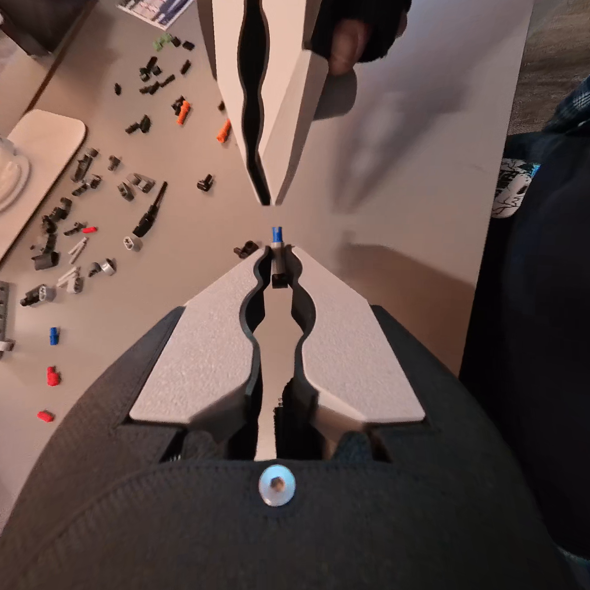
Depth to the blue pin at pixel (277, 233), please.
0.150 metres
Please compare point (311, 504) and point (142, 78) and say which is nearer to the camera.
Point (311, 504)
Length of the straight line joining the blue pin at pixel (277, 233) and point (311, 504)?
0.121 metres
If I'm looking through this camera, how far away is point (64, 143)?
0.338 metres
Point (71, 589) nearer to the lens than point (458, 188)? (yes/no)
Yes
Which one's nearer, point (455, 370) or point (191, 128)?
Point (455, 370)
